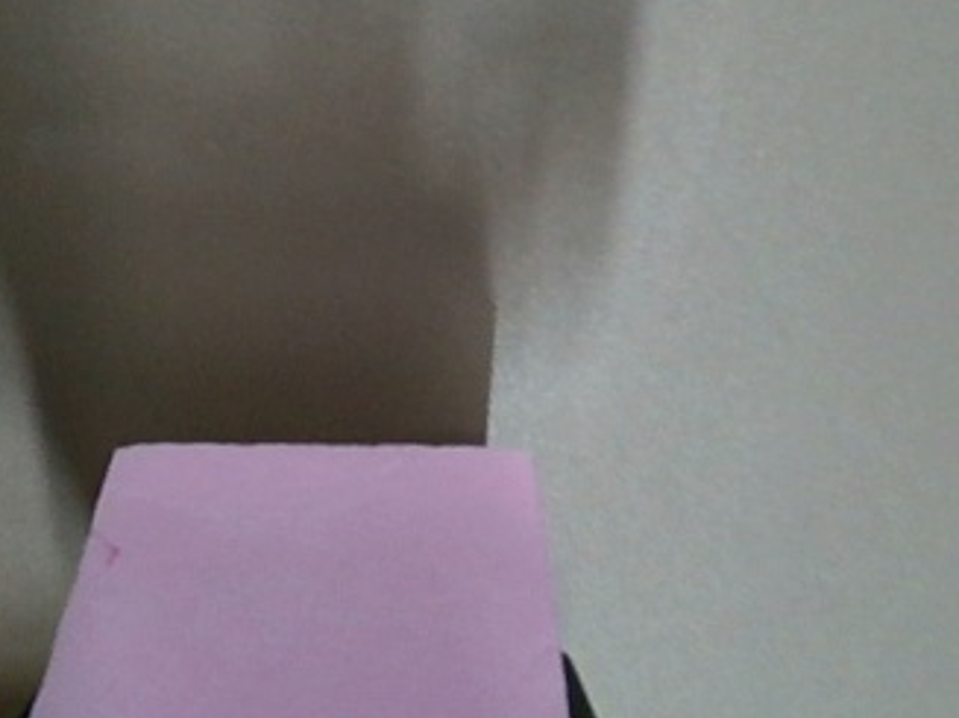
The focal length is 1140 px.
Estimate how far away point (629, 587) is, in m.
0.21
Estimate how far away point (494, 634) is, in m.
0.13
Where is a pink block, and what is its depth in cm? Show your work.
Pixel: (312, 628)
Edges: (59, 627), (555, 635)
Apparent size = √((555 − 59)² + (635 − 627)²) = 496 px
True size ≈ 5.7 cm
Distance from the camera = focal length × true size / apparent size = 1140 × 5.7 / 496 = 13.1 cm
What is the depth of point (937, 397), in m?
0.19
